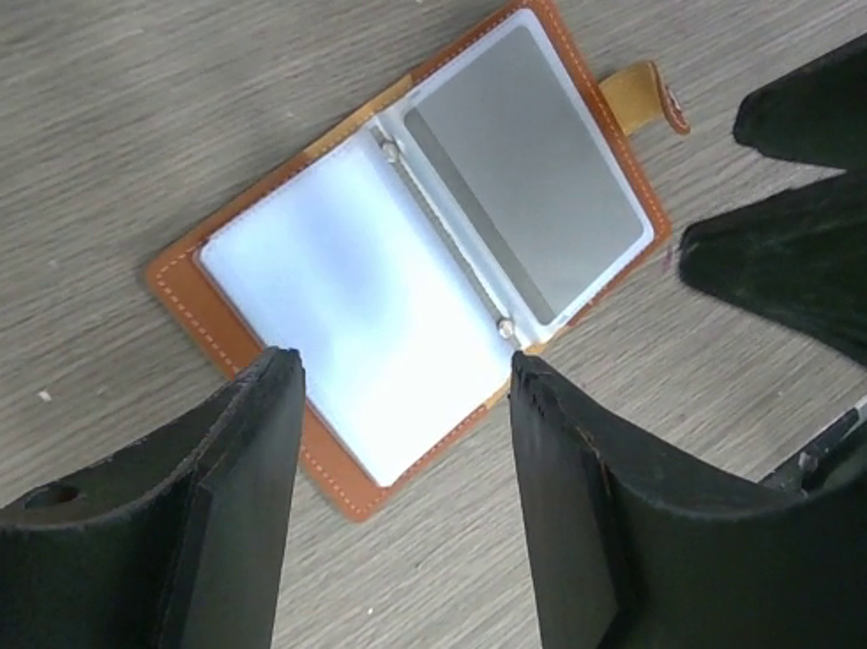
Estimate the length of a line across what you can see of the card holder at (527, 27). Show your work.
Actual size ≈ 9.8 cm
Edges: (350, 116), (544, 343)
Size in pixels = √((544 − 350)² + (343 − 116)²) = 299 px
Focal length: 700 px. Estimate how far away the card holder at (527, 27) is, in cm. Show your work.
Depth = focal length × actual size ÷ size in pixels = 700 × 9.8 ÷ 299 = 22.9 cm
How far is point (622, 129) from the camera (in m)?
0.25
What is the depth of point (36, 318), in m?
0.18
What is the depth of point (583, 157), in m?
0.23
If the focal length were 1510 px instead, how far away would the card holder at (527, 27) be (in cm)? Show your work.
Depth = focal length × actual size ÷ size in pixels = 1510 × 9.8 ÷ 299 = 49.5 cm
